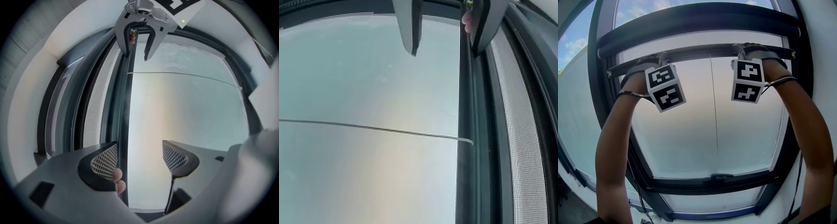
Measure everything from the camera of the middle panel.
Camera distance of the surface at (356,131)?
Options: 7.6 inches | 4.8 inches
7.6 inches
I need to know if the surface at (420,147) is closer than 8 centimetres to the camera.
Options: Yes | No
No
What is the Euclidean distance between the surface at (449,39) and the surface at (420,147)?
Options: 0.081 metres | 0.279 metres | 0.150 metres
0.279 metres
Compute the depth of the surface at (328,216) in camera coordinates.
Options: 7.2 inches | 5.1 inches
5.1 inches
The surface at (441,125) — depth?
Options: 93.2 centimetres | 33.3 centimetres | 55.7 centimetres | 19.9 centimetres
19.9 centimetres
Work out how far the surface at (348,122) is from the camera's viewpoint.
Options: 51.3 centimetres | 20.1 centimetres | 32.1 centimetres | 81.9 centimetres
20.1 centimetres
